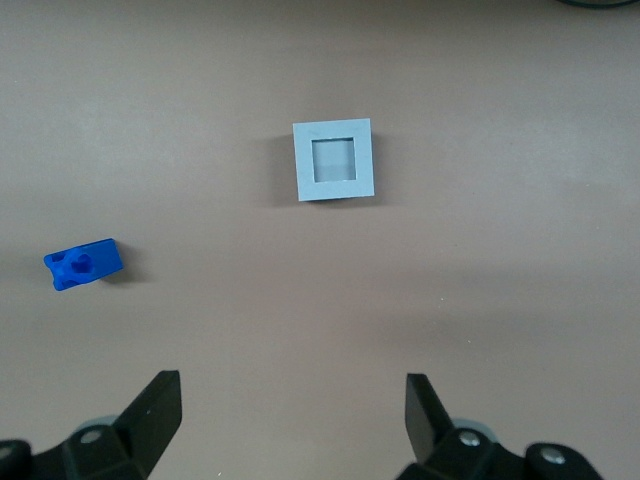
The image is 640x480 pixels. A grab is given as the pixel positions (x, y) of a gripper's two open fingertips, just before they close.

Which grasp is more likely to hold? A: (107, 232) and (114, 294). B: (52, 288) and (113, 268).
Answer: B

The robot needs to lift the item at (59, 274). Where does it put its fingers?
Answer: [[75, 234], [84, 296]]

